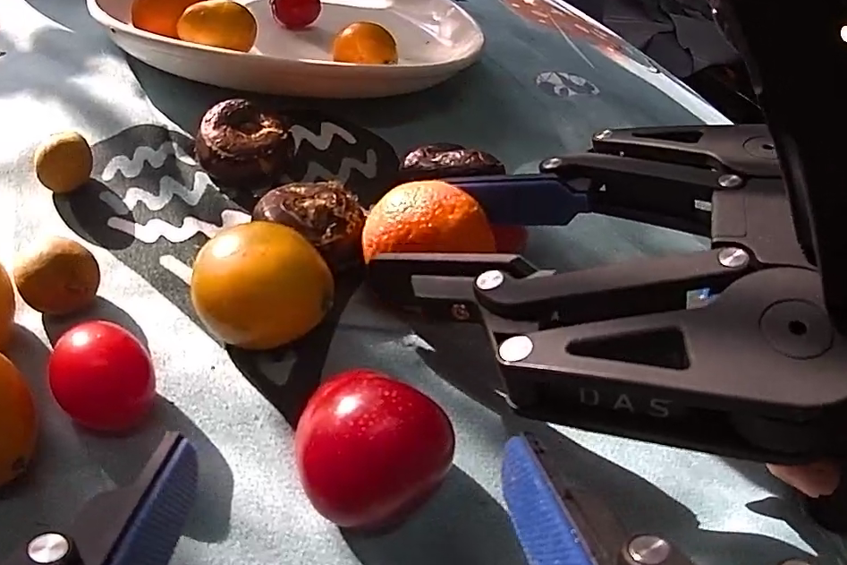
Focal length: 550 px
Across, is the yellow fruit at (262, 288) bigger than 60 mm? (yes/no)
No

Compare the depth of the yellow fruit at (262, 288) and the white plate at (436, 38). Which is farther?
The white plate

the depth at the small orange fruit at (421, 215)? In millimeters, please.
171 mm

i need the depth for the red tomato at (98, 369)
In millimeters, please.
130 mm

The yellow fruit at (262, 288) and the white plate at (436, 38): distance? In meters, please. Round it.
0.29 m

